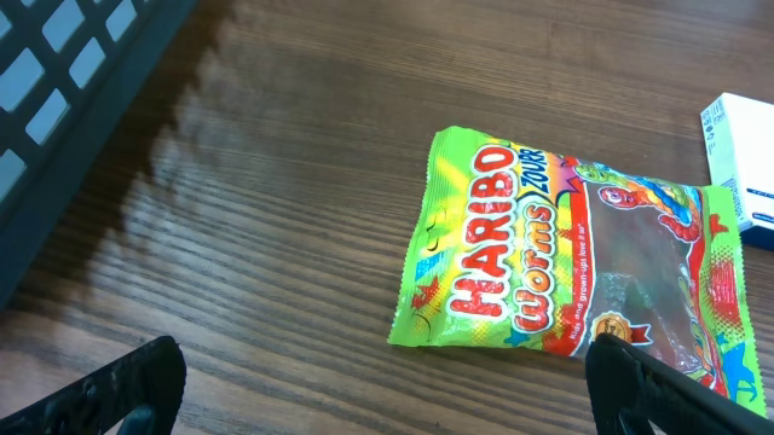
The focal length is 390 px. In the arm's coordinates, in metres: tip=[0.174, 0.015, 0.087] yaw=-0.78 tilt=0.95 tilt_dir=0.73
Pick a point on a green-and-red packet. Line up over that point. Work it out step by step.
Green-and-red packet: pixel (569, 251)
Going straight down, the gripper lands at: (367, 390)
Gap right in the picture: about 0.091 m
Gap up in the picture: about 0.057 m
Picture right, in the arm's axes = (cos(yaw), sin(yaw)) = (cos(-0.78), sin(-0.78)) = (0.711, -0.703)
Picture up, in the arm's axes = (-sin(yaw), cos(yaw)) = (0.703, 0.711)
Move = gap right * picture right + gap up * picture up = 0.091 * (0.711, -0.703) + 0.057 * (0.703, 0.711) = (0.105, -0.023) m
Goal = tip + move = (0.174, 0.015) + (0.105, -0.023) = (0.279, -0.008) m
Distance to move = sqrt(0.105^2 + (-0.023)^2) = 0.107 m
Lined up before moving (within 0.02 m)? 0.107 >= 0.02, so no
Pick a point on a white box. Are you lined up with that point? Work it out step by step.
White box: pixel (738, 119)
Going straight down, the gripper lands at: (367, 390)
Gap right in the picture: about 0.240 m
Gap up in the picture: about 0.166 m
Picture right, in the arm's axes = (cos(yaw), sin(yaw)) = (cos(-0.78), sin(-0.78)) = (0.711, -0.703)
Picture up, in the arm's axes = (-sin(yaw), cos(yaw)) = (0.703, 0.711)
Move = gap right * picture right + gap up * picture up = 0.240 * (0.711, -0.703) + 0.166 * (0.703, 0.711) = (0.287, -0.051) m
Goal = tip + move = (0.174, 0.015) + (0.287, -0.051) = (0.461, -0.036) m
Distance to move = sqrt(0.287^2 + (-0.051)^2) = 0.291 m
Lined up (within 0.02 m)? 0.291 >= 0.02, so no
